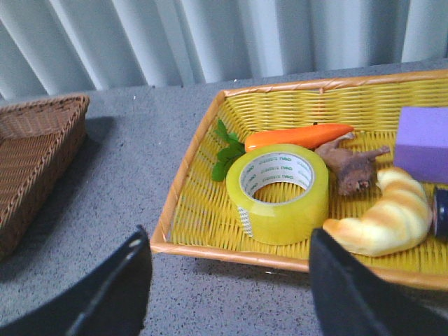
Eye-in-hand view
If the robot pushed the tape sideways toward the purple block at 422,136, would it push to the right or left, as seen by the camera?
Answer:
right
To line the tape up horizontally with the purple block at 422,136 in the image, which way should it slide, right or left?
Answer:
right
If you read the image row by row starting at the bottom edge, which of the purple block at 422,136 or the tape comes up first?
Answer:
the tape
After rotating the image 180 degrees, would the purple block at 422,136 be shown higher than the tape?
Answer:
no
